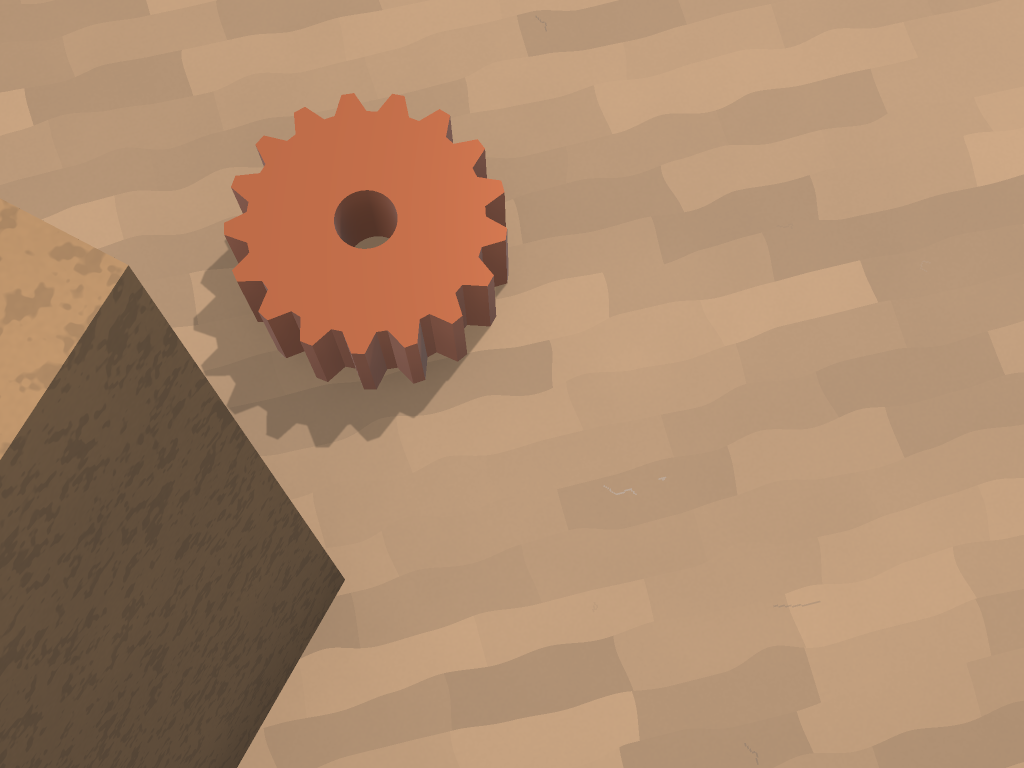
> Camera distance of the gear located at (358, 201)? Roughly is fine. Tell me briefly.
304 millimeters from the camera.
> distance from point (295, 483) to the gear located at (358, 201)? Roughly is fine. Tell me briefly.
I'd say 59 millimeters.
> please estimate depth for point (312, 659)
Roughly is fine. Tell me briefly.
Close to 295 millimeters.
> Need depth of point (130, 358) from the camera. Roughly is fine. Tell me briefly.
I'd say 148 millimeters.
